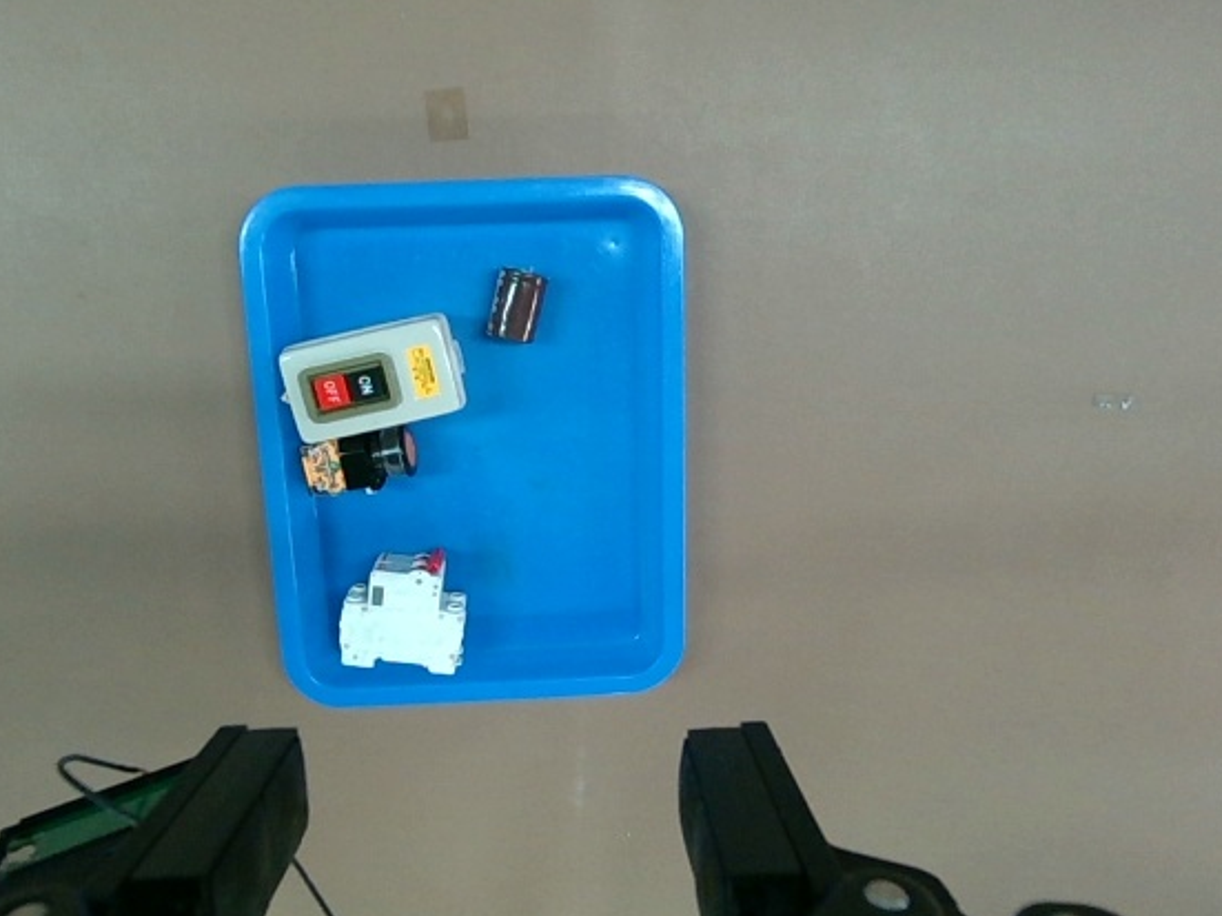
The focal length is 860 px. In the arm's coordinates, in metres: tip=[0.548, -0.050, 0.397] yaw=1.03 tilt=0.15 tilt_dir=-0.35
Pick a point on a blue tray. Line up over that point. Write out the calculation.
Blue tray: pixel (466, 189)
Spot straight below the gripper: (514, 399)
Error right in the picture ≈ -0.024 m
Error up in the picture ≈ 0.129 m
Picture right, in the arm's axes = (cos(yaw), sin(yaw)) = (cos(1.03), sin(1.03)) = (0.515, 0.857)
Picture up, in the arm's axes = (-sin(yaw), cos(yaw)) = (-0.857, 0.515)
Move = error right × picture right + error up × picture up = -0.024 × (0.515, 0.857) + 0.129 × (-0.857, 0.515) = (-0.123, 0.046) m
Target = tip + move = (0.548, -0.050) + (-0.123, 0.046) = (0.425, -0.004) m
Distance to move = √((-0.123)² + 0.046²) = 0.131 m
Lined up to begin with (within 0.02 m)? 0.131 ≥ 0.02, so no
